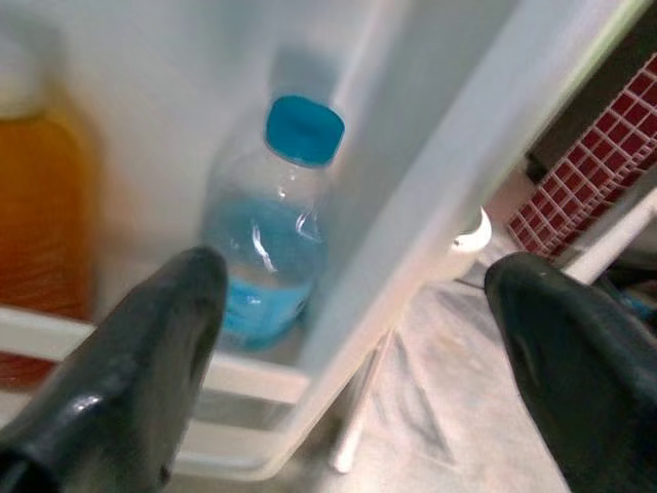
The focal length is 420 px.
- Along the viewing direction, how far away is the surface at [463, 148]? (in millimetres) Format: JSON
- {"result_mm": 121}
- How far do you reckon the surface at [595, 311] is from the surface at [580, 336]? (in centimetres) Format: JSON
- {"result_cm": 0.5}
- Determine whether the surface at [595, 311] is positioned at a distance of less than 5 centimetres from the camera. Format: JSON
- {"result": false}
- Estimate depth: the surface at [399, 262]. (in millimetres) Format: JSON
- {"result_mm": 145}
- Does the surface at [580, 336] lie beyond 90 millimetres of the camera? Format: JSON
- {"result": false}
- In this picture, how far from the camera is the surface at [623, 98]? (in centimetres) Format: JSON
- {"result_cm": 101.6}
